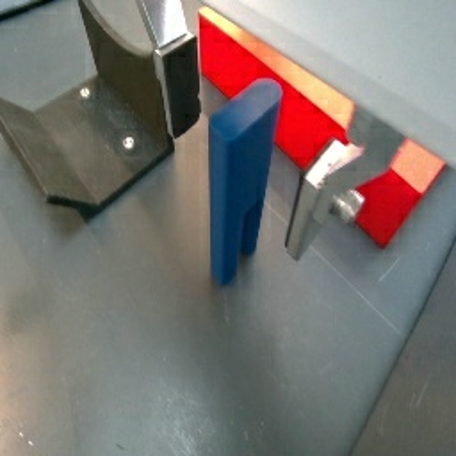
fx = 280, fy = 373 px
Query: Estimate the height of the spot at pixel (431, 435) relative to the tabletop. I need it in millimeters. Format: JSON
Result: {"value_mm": 29}
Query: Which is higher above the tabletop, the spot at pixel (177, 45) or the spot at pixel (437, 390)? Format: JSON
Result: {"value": "spot at pixel (177, 45)"}
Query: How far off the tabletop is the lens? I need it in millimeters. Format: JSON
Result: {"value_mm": 178}
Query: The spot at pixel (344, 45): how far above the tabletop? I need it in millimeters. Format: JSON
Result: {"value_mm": 143}
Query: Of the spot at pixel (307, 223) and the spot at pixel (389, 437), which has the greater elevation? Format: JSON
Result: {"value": "spot at pixel (307, 223)"}
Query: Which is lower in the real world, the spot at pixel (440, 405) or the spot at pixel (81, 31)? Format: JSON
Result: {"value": "spot at pixel (81, 31)"}
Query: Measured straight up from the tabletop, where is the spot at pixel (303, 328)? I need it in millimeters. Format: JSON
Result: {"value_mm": 0}
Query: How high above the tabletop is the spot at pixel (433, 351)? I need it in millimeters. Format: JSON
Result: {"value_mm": 20}
